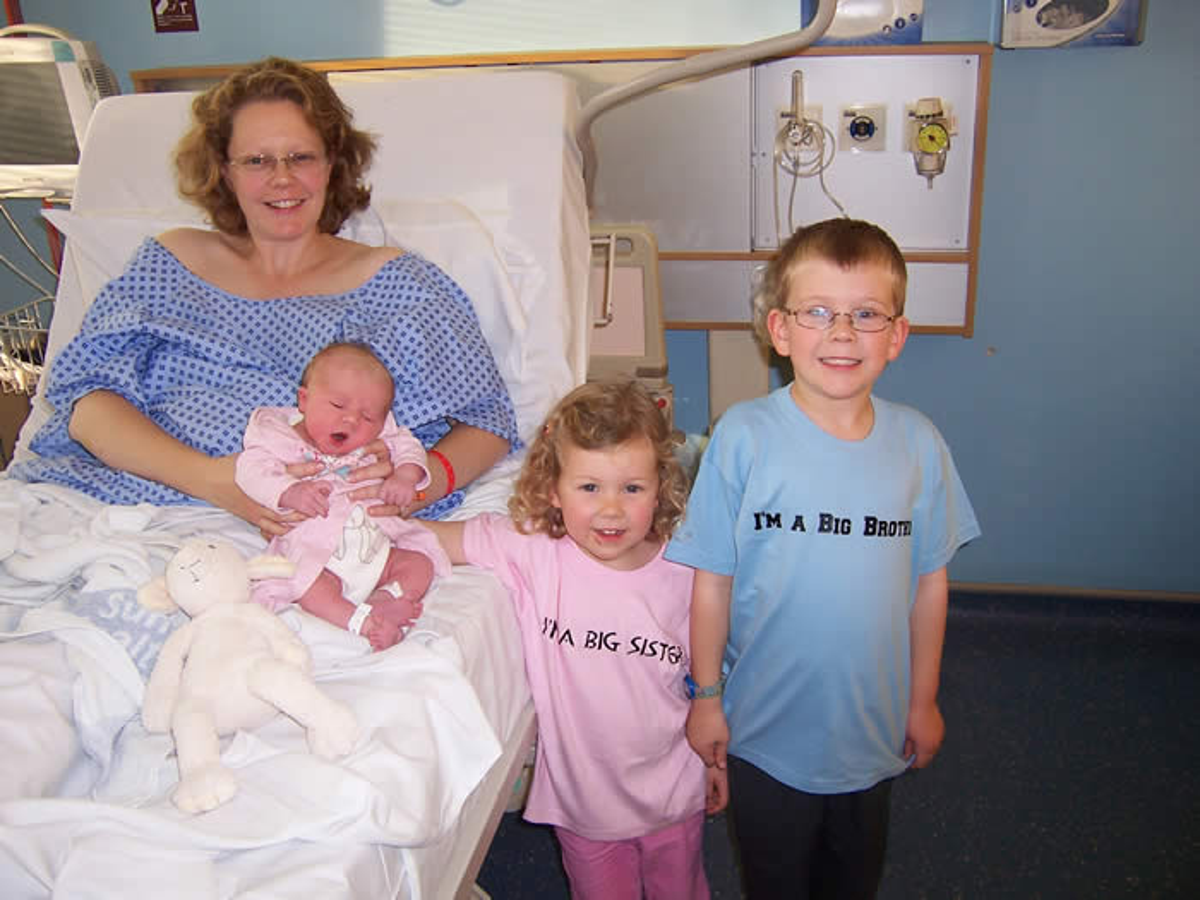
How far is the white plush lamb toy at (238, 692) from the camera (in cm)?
99.0
